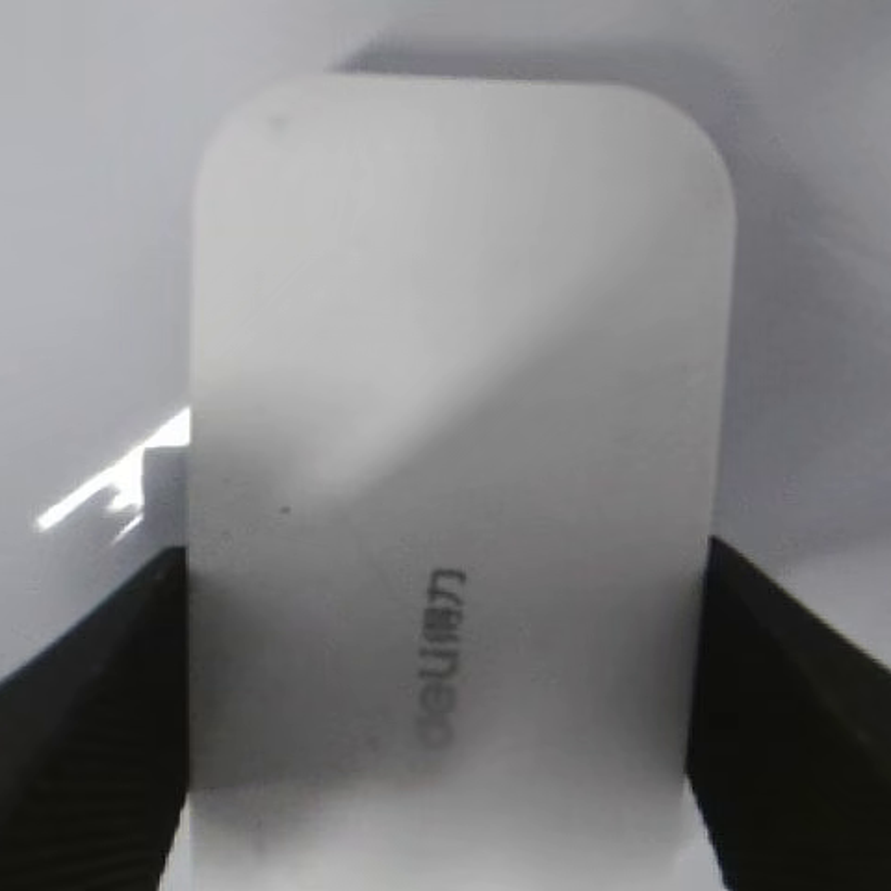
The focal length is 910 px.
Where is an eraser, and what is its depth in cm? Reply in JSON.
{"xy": [461, 333], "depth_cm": 10.2}
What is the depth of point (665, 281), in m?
0.102
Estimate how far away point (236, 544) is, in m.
0.104
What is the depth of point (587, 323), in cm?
10.2
